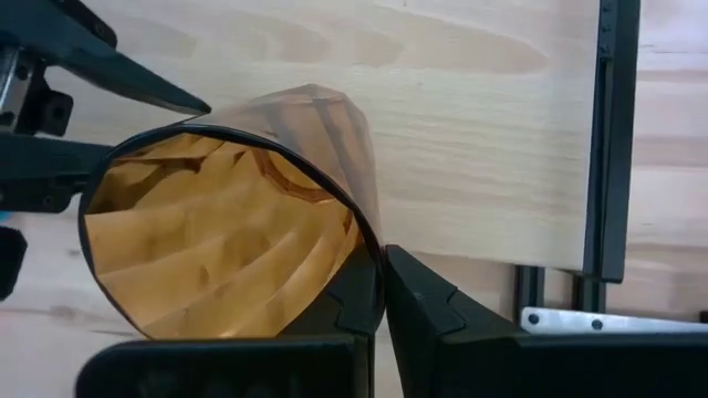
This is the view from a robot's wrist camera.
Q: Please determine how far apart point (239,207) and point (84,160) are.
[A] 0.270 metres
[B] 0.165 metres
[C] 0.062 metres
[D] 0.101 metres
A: [C] 0.062 metres
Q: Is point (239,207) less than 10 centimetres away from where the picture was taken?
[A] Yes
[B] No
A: [B] No
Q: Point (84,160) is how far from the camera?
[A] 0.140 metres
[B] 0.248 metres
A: [A] 0.140 metres
